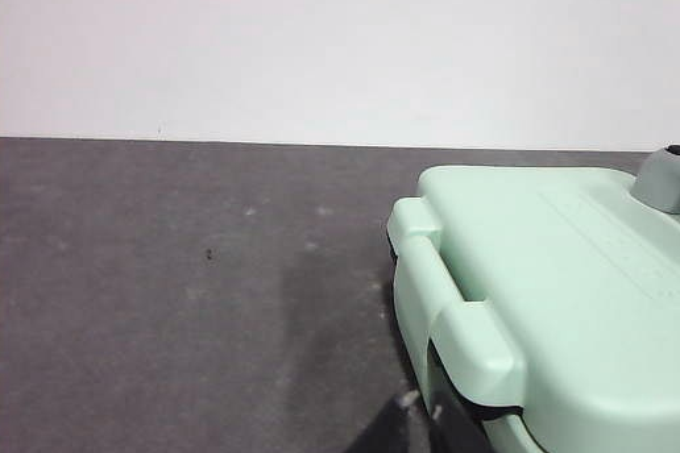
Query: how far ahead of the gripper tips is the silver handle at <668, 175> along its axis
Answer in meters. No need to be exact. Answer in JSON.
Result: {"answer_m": 0.25}
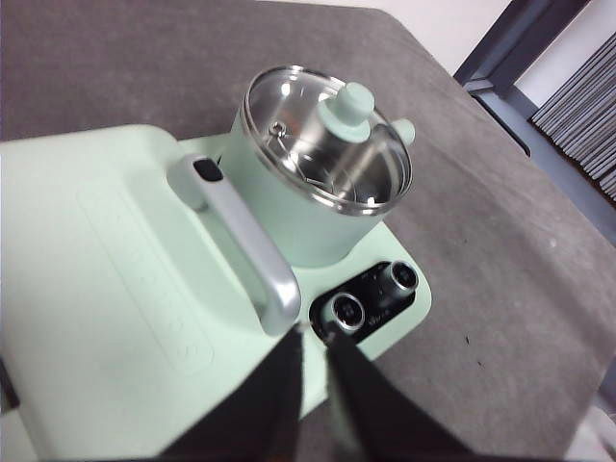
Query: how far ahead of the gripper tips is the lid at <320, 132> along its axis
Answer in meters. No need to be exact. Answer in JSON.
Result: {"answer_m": 0.25}
